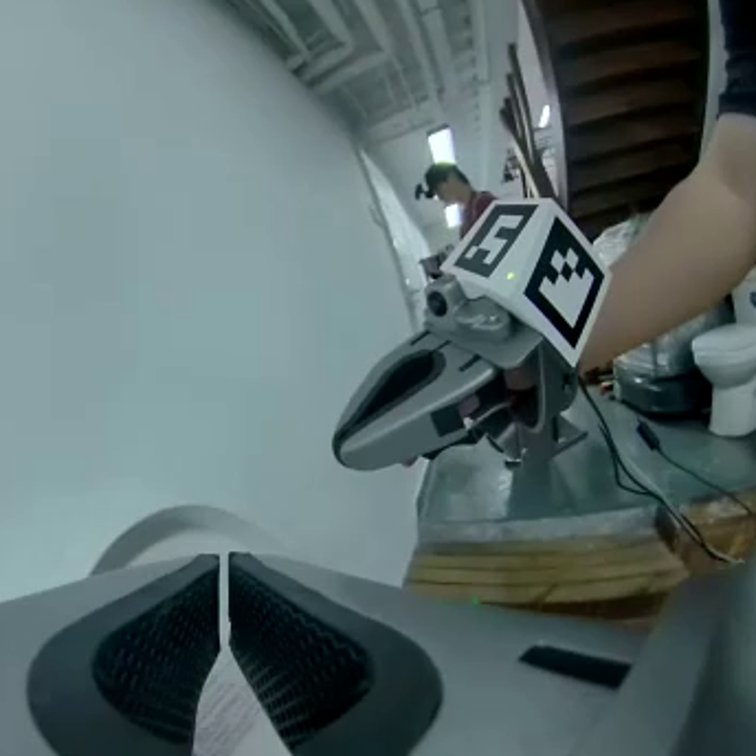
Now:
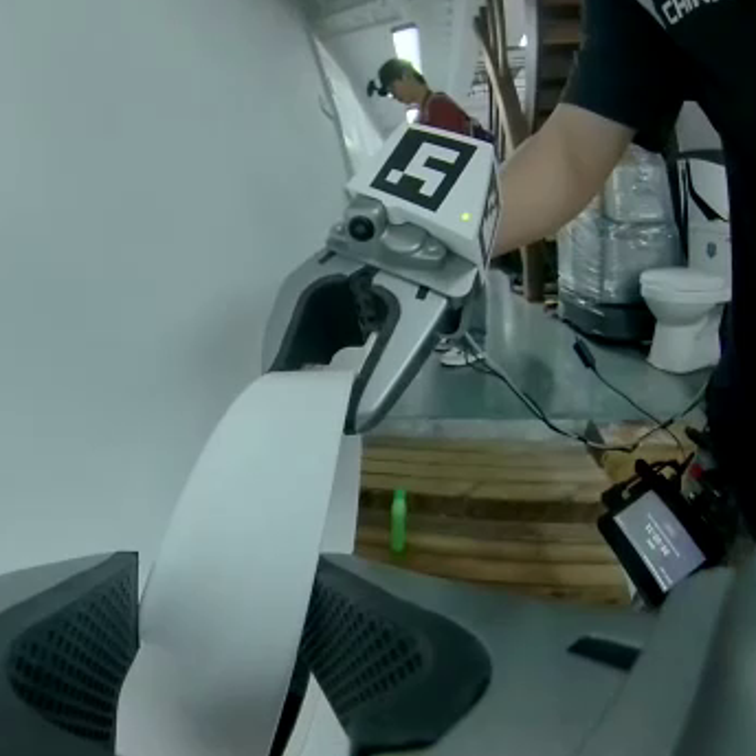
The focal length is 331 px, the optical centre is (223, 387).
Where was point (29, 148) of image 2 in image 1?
[148, 274]
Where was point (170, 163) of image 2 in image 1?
[259, 287]
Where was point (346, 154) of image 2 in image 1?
[395, 256]
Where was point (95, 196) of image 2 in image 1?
[202, 320]
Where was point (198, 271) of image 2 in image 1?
[285, 387]
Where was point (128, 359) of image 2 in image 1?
[227, 475]
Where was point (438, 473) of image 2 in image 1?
[511, 579]
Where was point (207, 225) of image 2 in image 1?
[291, 343]
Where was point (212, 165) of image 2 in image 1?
[292, 286]
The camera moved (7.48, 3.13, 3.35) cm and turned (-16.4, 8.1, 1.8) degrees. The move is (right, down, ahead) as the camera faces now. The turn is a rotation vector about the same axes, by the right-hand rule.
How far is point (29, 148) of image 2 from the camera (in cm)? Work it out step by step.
Match in image 1: (148, 274)
Lens distortion: too large to triangulate
Estimated depth ≈ 32.9 cm
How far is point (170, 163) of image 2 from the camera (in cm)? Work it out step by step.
Match in image 1: (259, 287)
Lens distortion: too large to triangulate
Estimated depth ≈ 53.9 cm
